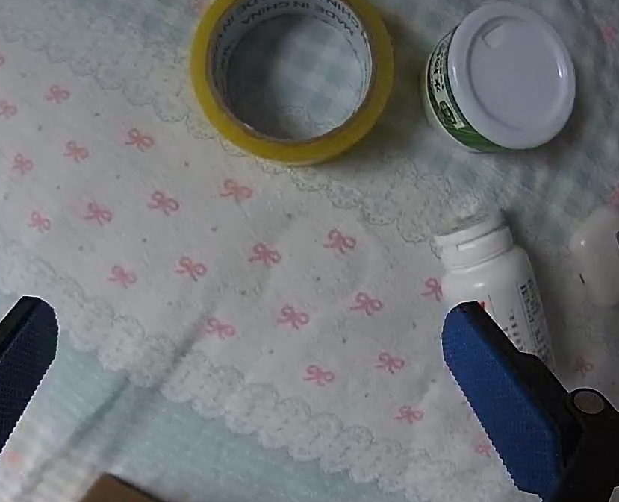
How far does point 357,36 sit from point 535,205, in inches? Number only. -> 5.4
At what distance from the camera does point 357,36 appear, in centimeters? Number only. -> 21.1
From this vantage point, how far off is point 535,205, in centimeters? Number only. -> 24.0
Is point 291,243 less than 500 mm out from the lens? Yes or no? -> yes
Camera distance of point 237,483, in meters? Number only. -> 0.259
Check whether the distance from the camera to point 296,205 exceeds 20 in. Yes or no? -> no
